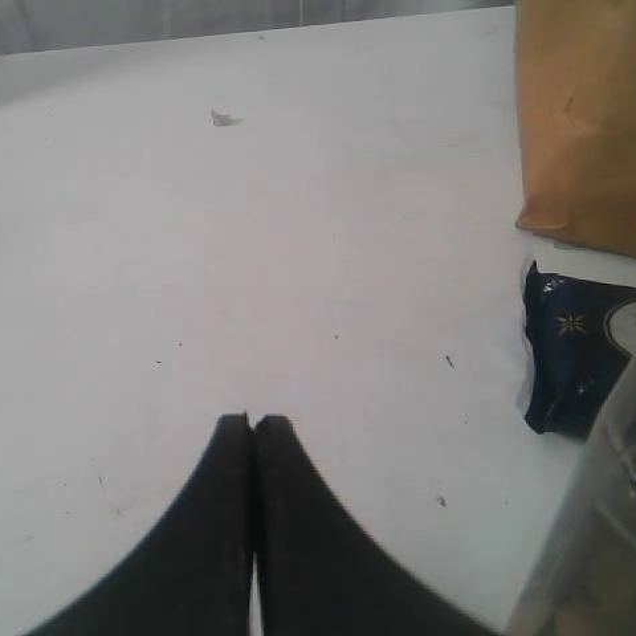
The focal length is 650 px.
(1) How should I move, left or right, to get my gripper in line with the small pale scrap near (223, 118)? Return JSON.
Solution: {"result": "left"}
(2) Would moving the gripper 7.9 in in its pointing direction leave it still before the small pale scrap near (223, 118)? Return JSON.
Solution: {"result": true}
